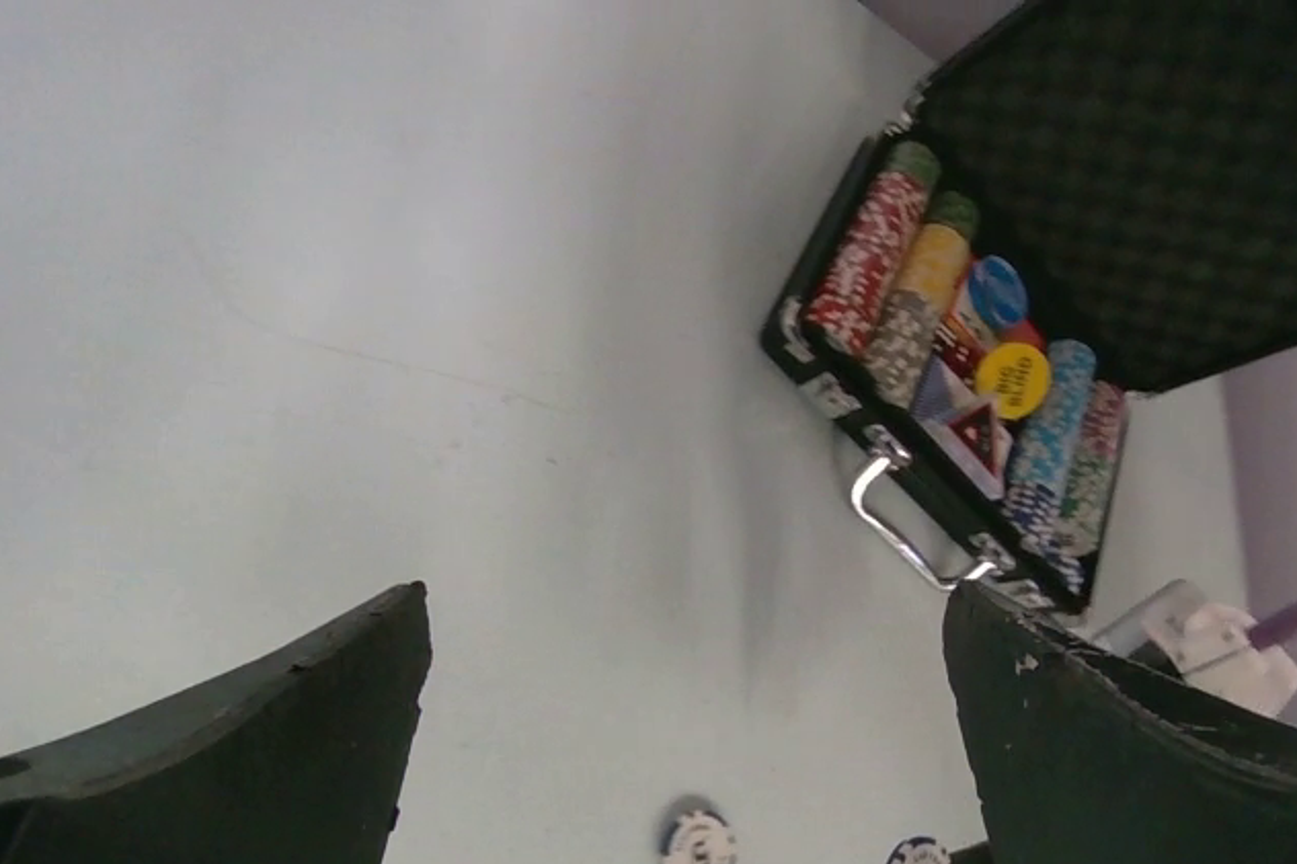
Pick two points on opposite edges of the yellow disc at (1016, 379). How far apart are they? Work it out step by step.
True size: about 4.8 cm
Opposite edges: (992, 352), (1039, 404)
Size in pixels = sqrt((1039 - 992)^2 + (404 - 352)^2) = 70 px
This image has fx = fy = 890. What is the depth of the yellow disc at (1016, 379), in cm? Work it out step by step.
Distance = focal length * true size / size in pixels = 890 * 4.8 / 70 = 61.0 cm
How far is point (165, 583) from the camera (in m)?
0.31
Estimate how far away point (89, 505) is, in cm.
29.9
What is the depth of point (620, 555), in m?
0.42
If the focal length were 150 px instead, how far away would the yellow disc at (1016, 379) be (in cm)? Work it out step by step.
Distance = focal length * true size / size in pixels = 150 * 4.8 / 70 = 10.3 cm
